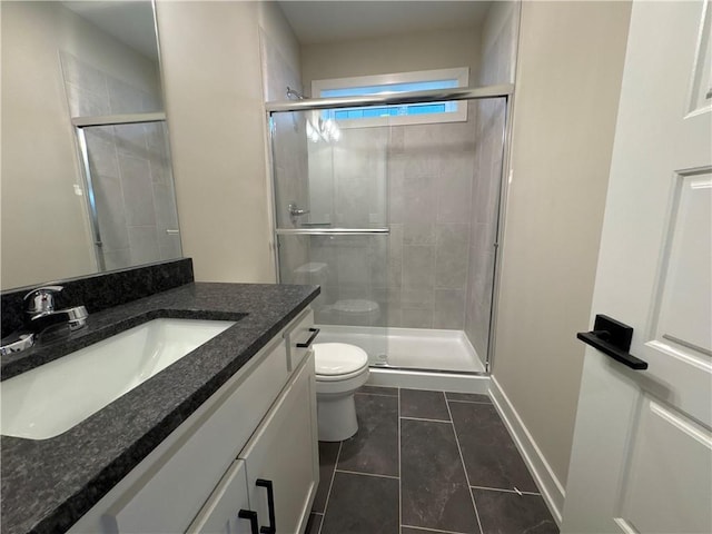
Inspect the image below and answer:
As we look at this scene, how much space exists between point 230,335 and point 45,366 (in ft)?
1.19

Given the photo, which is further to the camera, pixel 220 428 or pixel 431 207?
pixel 431 207

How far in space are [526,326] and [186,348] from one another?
149cm

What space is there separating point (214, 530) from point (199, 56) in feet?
5.34

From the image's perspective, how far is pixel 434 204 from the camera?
2.64 m

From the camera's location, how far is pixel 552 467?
1.19m

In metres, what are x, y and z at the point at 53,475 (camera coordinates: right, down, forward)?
(-0.33, 0.23, 0.31)

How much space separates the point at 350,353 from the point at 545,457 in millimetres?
1001

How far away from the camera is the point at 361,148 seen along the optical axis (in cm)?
236

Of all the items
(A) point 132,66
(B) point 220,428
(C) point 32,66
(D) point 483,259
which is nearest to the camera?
(B) point 220,428

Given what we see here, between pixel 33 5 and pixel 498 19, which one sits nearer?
pixel 33 5

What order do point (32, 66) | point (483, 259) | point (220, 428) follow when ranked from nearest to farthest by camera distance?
point (220, 428)
point (32, 66)
point (483, 259)

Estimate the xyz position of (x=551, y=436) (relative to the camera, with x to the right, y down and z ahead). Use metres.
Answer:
(0.82, 0.71, 1.20)

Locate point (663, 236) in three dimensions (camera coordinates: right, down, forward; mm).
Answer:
(589, -59, 548)

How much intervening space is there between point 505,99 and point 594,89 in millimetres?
915

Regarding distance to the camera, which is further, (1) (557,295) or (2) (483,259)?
(2) (483,259)

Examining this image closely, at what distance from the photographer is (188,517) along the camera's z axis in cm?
46

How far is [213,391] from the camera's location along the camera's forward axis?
0.49 meters

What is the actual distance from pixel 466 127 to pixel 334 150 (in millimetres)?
1184

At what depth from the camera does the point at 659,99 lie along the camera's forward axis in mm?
554

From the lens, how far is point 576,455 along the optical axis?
808mm

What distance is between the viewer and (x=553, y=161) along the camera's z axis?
1.22 meters

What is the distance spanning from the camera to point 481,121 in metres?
2.35
